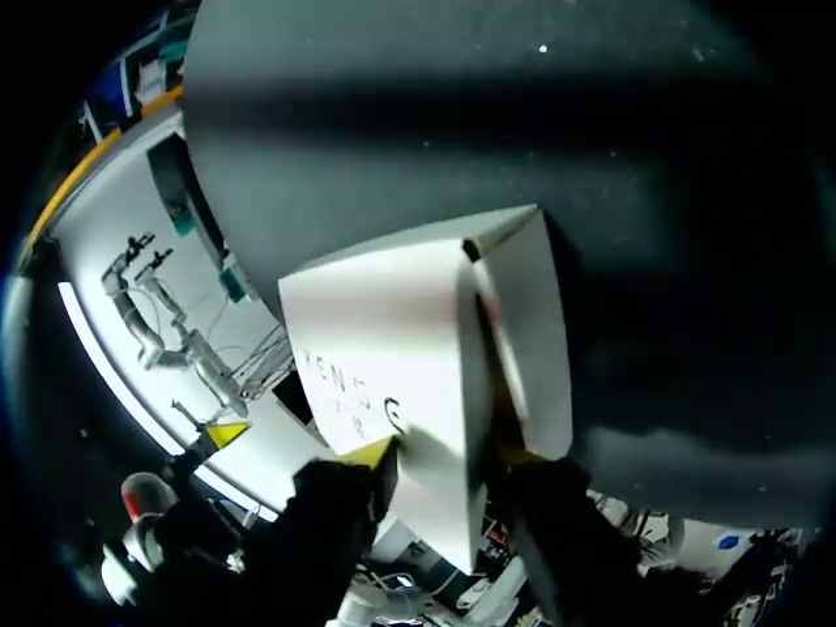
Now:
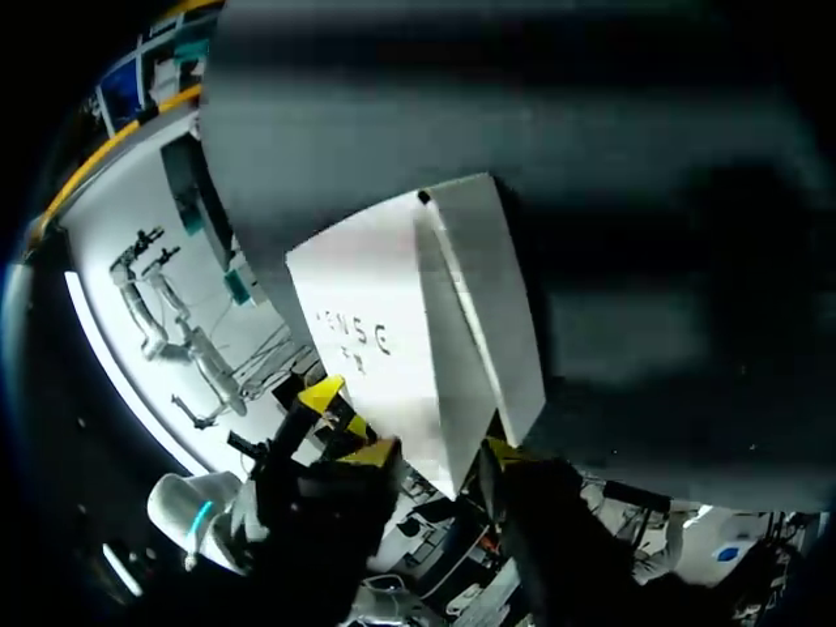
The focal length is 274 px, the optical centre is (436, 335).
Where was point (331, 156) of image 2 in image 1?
[326, 167]
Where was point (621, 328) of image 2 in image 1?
[666, 393]
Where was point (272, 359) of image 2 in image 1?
[271, 358]
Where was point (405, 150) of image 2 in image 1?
[427, 169]
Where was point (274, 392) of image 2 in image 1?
[275, 390]
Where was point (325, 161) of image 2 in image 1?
[320, 173]
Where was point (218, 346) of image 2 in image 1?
[216, 348]
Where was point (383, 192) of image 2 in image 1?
[395, 218]
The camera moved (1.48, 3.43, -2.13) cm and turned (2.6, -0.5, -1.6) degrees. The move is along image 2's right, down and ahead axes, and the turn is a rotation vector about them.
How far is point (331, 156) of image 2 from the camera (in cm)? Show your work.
Same point in image 1: (326, 167)
Lens distortion: too large to triangulate
Depth by eye ≈ 15.1 cm
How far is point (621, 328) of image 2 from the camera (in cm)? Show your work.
Same point in image 1: (666, 393)
Lens distortion: too large to triangulate
Depth by eye ≈ 10.3 cm
